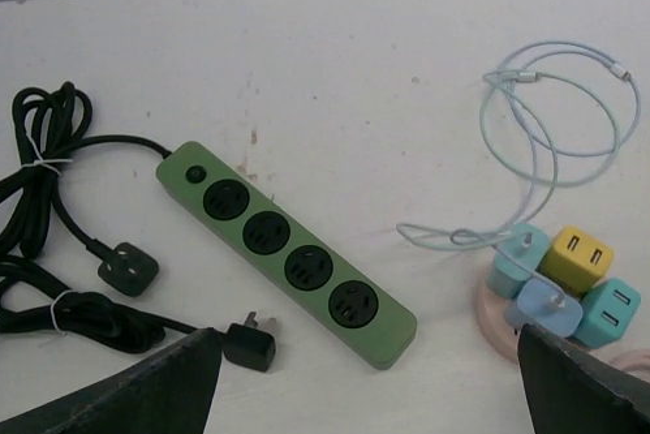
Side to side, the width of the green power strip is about 47 mm.
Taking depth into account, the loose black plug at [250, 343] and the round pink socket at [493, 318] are 180 mm apart.
